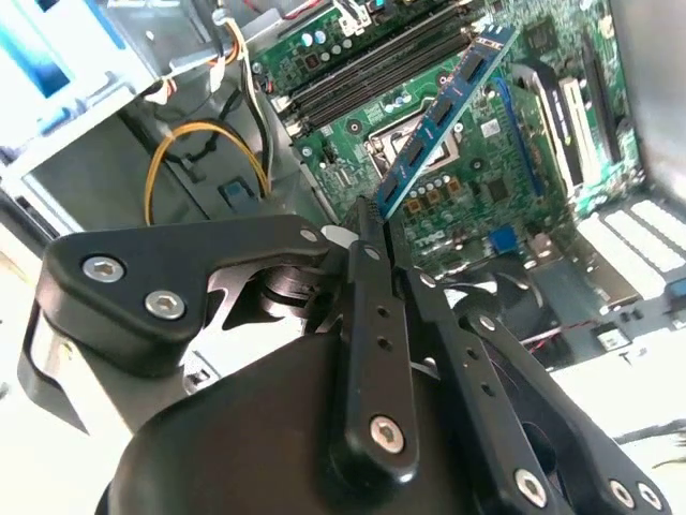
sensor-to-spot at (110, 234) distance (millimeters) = 81
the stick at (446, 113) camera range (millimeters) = 151
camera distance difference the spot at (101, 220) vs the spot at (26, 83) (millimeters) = 78
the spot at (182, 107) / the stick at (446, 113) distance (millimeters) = 259
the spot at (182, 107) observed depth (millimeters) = 339
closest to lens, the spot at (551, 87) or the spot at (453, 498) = spot at (453, 498)
